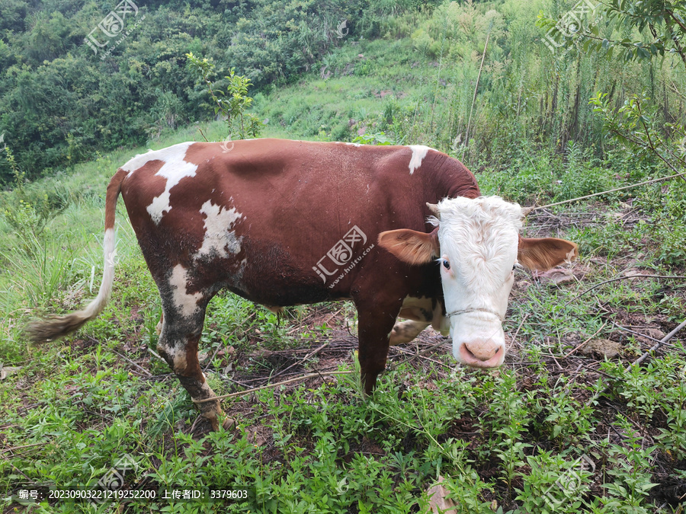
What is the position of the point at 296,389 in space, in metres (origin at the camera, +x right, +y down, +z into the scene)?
(-0.36, 1.01, 2.98)

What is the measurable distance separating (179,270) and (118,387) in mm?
1237

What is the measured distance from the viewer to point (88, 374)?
315 centimetres

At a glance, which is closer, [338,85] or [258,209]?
[258,209]

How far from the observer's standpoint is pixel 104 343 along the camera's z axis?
3.90 meters

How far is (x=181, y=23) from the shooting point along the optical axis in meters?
25.8

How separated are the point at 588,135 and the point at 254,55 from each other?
1995 centimetres

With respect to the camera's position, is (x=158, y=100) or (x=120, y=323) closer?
(x=120, y=323)

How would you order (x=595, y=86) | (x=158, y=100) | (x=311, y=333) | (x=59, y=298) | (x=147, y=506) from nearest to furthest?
1. (x=147, y=506)
2. (x=311, y=333)
3. (x=59, y=298)
4. (x=595, y=86)
5. (x=158, y=100)

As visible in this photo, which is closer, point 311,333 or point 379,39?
point 311,333

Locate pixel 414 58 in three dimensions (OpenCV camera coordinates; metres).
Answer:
(3.32, -9.26, 18.23)

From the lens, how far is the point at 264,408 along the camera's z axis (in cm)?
295

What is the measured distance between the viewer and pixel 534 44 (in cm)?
705

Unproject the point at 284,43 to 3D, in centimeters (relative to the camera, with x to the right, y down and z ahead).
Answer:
(-319, -1173, 2144)

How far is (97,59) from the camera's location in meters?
24.2

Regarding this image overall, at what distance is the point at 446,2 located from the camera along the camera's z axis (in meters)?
11.8

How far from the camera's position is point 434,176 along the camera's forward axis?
8.65 feet

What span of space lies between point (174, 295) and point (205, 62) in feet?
11.6

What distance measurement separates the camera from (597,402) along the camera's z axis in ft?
7.86

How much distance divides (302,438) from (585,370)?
1981mm

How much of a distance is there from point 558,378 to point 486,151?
16.3ft

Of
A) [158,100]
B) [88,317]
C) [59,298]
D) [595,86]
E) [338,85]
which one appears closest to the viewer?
[88,317]

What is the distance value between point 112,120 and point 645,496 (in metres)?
27.6
